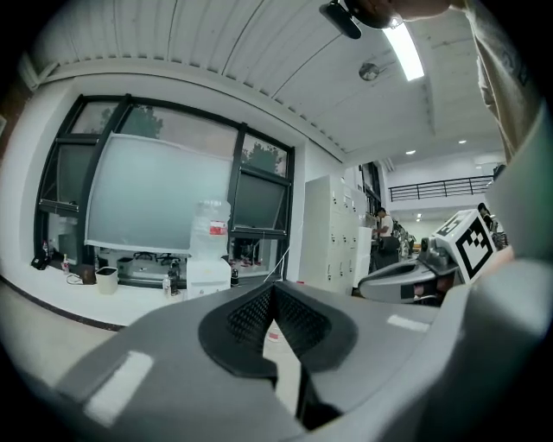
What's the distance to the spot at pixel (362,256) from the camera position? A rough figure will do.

195 cm

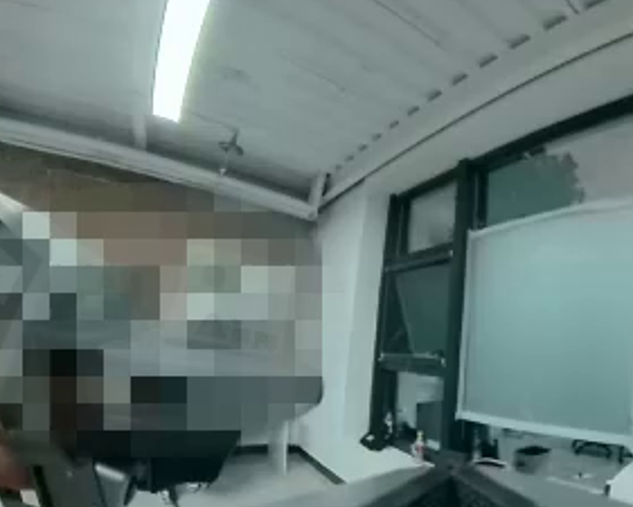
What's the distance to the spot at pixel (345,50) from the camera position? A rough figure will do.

214 cm

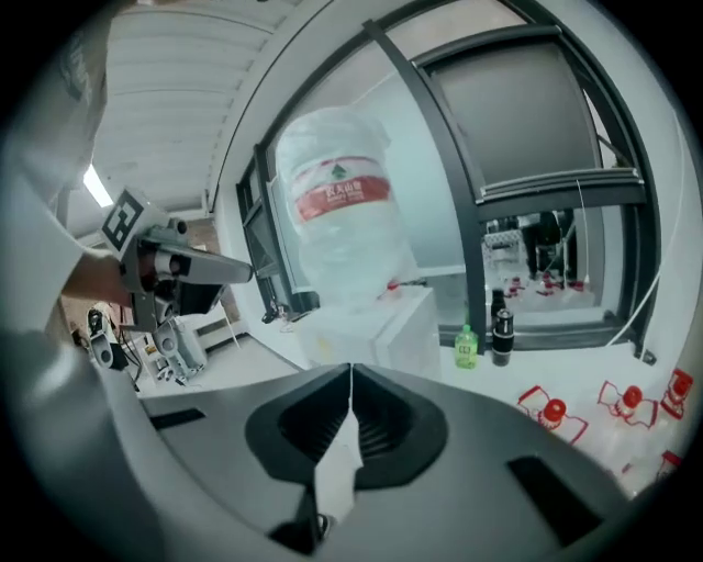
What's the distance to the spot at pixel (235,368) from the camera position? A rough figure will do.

169 cm

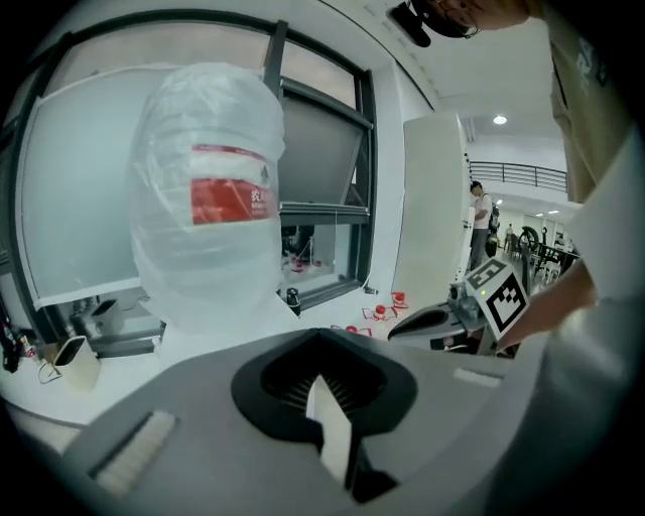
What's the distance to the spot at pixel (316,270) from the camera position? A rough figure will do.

150 cm

